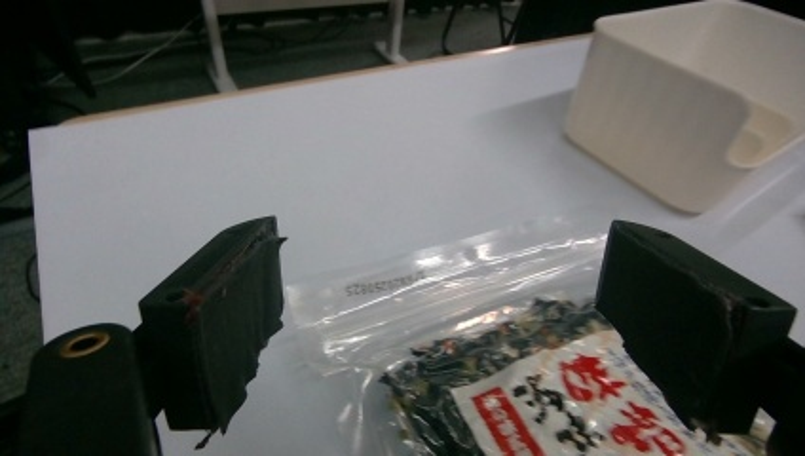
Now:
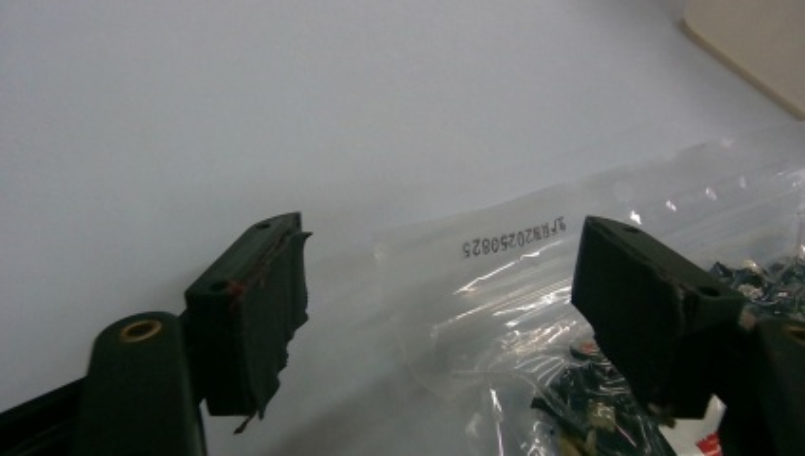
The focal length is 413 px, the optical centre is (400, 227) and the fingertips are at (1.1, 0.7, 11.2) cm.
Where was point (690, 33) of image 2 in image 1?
[572, 142]
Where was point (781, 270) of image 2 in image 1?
[579, 303]
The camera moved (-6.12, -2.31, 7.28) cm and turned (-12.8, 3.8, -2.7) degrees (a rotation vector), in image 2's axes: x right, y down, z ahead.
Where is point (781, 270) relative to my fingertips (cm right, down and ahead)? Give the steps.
Match in image 1: (579, 303)
Lens distortion: small
Corrected for the turn = (579, 303) rotated by (12.8, -3.8, 2.7) degrees = (543, 216)
Parallax in x = 543 - 781 = -238 px
Pixels from centre = 543 - 400 = 143 px
Depth = (focal length · move right - pixels from centre · move ahead) / parallax = (413 · (-6.12) - 143 · 7.28) / (-238) = (-2527.56 - 1041.04) / (-238) = -3568.6 / (-238) = 15.0 cm
Right of the camera ≈ 14.0 cm
Down from the camera ≈ 1.6 cm
Offset = (right, down, depth) - fingertips = (14.0, 1.6, 15.0) - (1.1, 0.7, 11.2) = (12.9, 0.9, 3.8) cm
Would closing now pinch that exact spot? no
